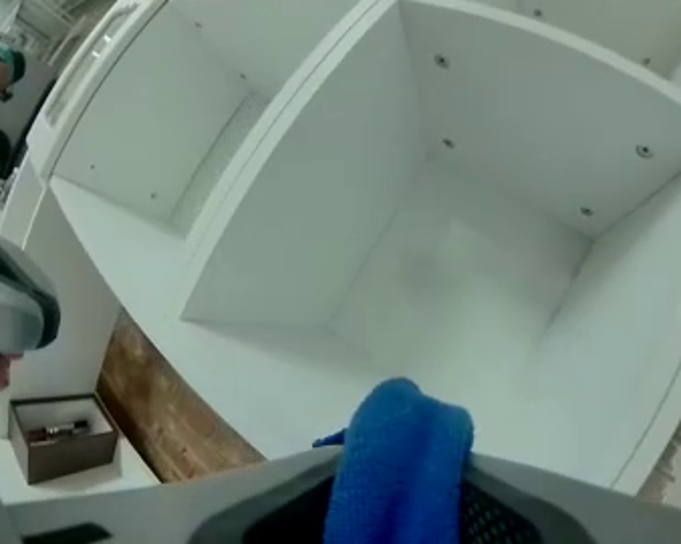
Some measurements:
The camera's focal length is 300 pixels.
farther-by the point at (252,77) vs the point at (200,256)	30.4 centimetres
farthest of the cloth at pixel (393,514) and the point at (248,188)	the point at (248,188)
farther of the point at (532,121) and the point at (510,226)	the point at (510,226)
the point at (472,103) z-depth	25.9 centimetres
real distance the cloth at pixel (393,514) to the point at (248,188)	19.9 centimetres
